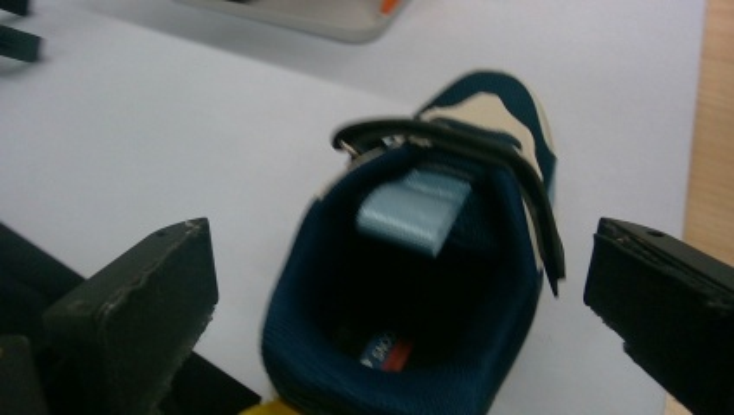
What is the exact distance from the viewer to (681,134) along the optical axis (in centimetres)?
23.1

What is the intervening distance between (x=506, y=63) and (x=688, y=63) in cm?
12.6

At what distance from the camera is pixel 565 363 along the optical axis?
0.536 feet

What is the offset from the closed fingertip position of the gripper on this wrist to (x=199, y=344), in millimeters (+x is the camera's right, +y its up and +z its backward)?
(-89, -60, -68)

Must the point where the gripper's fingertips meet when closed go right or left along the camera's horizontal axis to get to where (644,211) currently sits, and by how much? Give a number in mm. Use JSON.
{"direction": "right", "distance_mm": 142}

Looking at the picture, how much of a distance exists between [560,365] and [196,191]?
0.22 m

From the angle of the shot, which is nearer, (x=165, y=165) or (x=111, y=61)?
(x=165, y=165)

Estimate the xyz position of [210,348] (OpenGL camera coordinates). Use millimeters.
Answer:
(-74, -68, -179)

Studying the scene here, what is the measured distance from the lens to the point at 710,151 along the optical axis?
9.43 inches

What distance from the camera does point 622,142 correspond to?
23.1cm

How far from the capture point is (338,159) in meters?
0.24

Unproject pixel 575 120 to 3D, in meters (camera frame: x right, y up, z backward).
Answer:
(0.137, 0.057, -0.245)

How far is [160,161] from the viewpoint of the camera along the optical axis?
0.25 m

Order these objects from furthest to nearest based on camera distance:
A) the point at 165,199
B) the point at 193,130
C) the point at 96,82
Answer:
1. the point at 96,82
2. the point at 193,130
3. the point at 165,199

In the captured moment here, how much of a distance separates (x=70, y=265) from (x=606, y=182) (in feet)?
1.02

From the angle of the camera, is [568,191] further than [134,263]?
Yes

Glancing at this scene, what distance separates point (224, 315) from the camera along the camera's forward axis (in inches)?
7.41

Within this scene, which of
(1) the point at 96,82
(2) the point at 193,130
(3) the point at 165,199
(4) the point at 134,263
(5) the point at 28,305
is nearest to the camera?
(4) the point at 134,263

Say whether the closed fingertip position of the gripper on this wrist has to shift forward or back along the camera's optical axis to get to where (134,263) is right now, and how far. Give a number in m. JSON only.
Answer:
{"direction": "back", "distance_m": 0.046}

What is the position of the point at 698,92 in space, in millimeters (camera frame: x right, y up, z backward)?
(223, 77, -251)

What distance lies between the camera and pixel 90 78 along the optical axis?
1.020 feet

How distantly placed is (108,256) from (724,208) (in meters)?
0.35

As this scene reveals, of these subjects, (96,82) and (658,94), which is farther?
(96,82)

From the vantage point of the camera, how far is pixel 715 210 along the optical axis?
21.5 cm

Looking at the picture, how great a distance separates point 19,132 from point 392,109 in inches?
10.95

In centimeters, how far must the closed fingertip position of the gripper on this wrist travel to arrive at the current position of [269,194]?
13.6

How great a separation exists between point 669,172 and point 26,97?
463 mm
